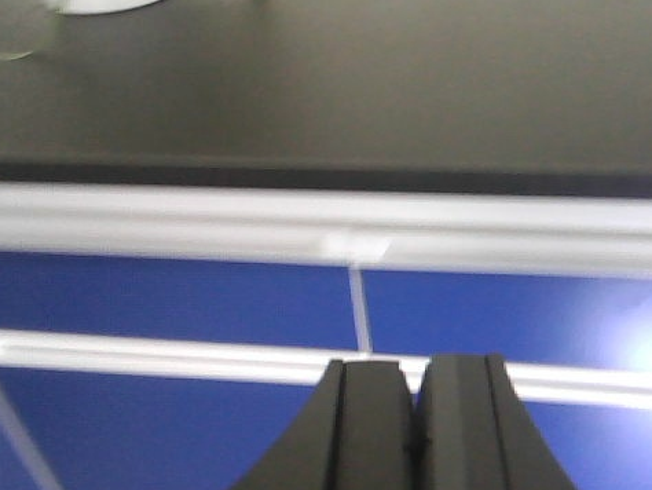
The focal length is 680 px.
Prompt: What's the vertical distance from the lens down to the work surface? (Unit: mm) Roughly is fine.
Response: 229 mm.

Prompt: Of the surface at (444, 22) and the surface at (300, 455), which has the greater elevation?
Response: The surface at (300, 455).

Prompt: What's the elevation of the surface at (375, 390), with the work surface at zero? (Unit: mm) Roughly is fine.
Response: 143 mm.

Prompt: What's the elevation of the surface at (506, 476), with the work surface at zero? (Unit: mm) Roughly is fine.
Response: 152 mm.

